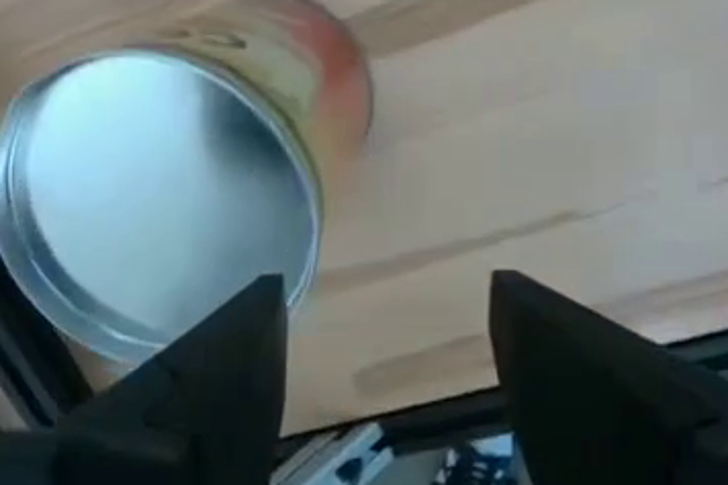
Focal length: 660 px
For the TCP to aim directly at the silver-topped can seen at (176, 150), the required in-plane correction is 3.9 centimetres left and 1.8 centimetres up.
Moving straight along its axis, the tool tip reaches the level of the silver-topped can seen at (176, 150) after 2.7 centimetres.
